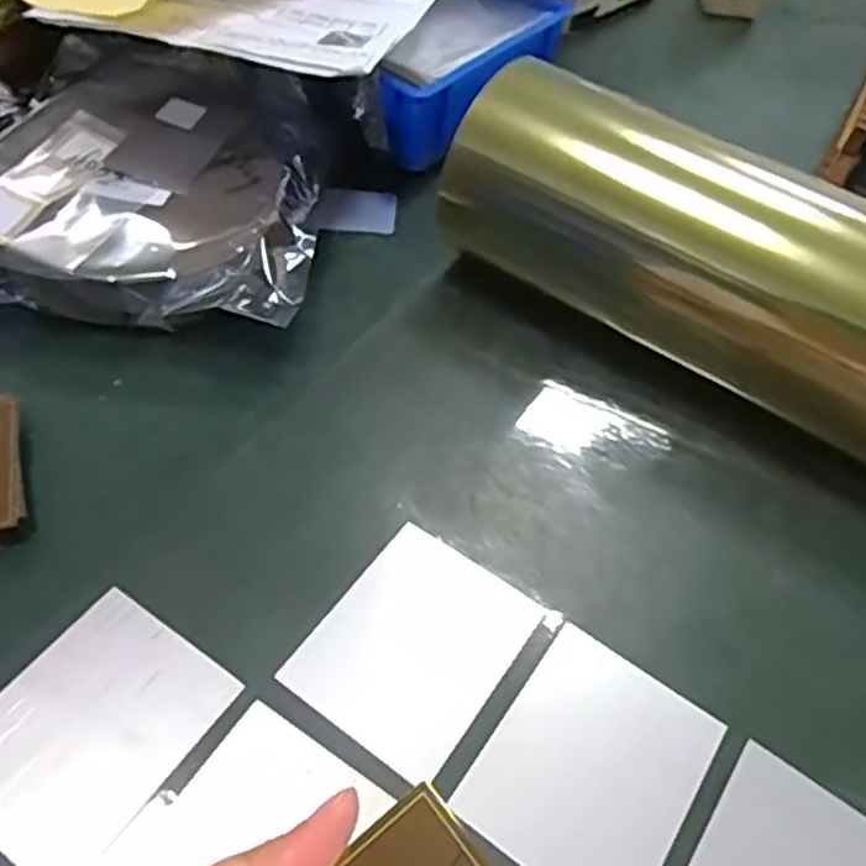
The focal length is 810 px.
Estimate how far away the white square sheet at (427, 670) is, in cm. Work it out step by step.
Opposite edges: (477, 564), (348, 735)
Physical span ≈ 9.6 cm
Span in the image = √((477 − 348)² + (735 − 564)²) = 214 px
Distance from the camera = focal length × physical span / span in the image = 810 × 9.6 / 214 = 36.3 cm
